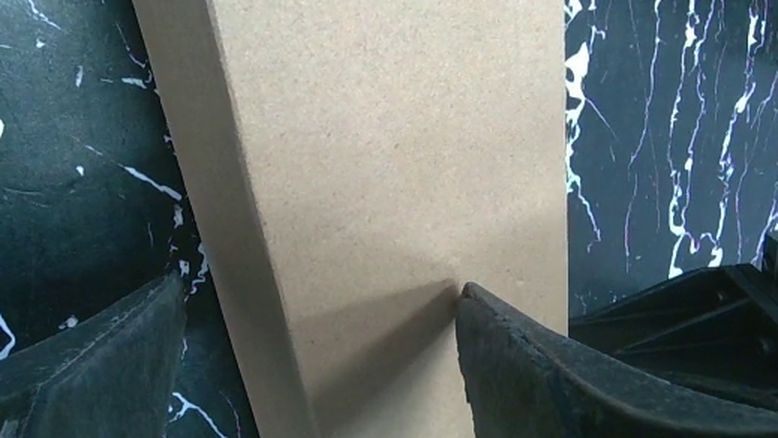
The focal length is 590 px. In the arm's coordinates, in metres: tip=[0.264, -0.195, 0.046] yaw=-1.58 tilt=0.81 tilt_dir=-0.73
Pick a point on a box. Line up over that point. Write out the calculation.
Box: pixel (356, 32)
Going straight down, the gripper lands at: (316, 294)
Error right in the picture ≈ -0.004 m
Error up in the picture ≈ 0.063 m
Picture right, in the arm's axes = (cos(yaw), sin(yaw)) = (cos(-1.58), sin(-1.58)) = (-0.009, -1.000)
Picture up, in the arm's axes = (-sin(yaw), cos(yaw)) = (1.000, -0.009)
Move = error right × picture right + error up × picture up = -0.004 × (-0.009, -1.000) + 0.063 × (1.000, -0.009) = (0.063, 0.003) m
New position = tip + move = (0.264, -0.195) + (0.063, 0.003) = (0.327, -0.192) m
Distance to move = √(0.063² + 0.003²) = 0.063 m
Lined up to begin with (within 0.02 m)? 0.063 ≥ 0.02, so no
